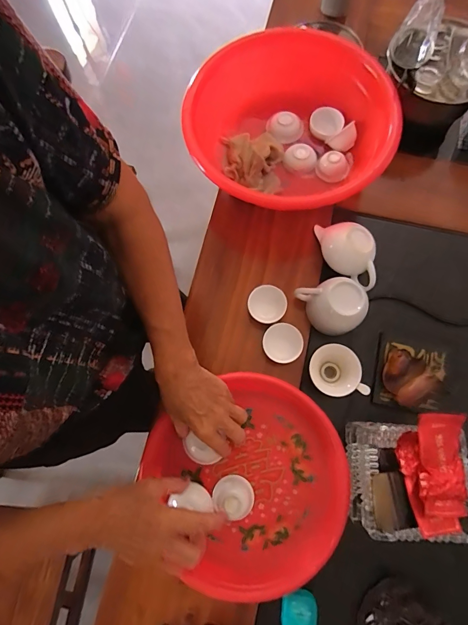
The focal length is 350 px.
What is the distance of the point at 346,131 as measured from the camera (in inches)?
21.90

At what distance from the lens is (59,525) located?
0.319m

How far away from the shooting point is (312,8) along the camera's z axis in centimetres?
71.2

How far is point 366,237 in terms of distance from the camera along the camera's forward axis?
1.599ft

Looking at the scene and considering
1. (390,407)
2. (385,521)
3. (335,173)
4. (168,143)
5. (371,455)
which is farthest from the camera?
(168,143)

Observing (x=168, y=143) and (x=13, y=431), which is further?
(x=168, y=143)

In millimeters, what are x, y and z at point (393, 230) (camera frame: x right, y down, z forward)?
(251, -129, 548)

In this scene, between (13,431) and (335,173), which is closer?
(13,431)

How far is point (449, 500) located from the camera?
39.1cm

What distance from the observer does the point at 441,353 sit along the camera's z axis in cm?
50.2

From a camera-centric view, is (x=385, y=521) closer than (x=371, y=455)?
Yes

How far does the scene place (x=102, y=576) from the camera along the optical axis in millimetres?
1100

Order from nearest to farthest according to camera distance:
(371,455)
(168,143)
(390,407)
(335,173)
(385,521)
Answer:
(385,521), (371,455), (390,407), (335,173), (168,143)

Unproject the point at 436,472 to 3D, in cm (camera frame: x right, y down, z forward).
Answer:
(22.8, 18.1, 39.4)

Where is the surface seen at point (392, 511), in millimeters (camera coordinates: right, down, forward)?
(180, 226, 397)

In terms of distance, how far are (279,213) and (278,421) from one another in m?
0.317

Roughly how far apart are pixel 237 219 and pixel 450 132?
431 millimetres

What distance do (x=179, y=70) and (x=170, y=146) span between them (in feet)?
1.369

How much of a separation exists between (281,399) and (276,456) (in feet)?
0.242

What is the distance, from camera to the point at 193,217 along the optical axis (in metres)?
1.475

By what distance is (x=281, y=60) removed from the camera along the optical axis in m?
0.553

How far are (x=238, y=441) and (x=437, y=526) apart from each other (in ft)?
0.776

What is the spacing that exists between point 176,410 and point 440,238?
1.548ft
